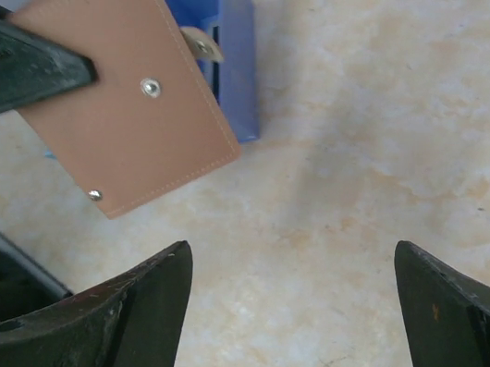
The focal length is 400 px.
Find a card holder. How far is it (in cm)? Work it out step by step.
Location: (136, 134)
Endpoints: (33, 129), (187, 49)
Apparent size = √((187 - 33)² + (129 - 49)²) = 174 px
Real size ≈ 8.8 cm
Depth = focal length × real size / apparent size = 400 × 8.8 / 174 = 20.2 cm
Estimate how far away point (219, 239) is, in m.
0.406
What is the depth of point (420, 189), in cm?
33.7
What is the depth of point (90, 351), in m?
0.074
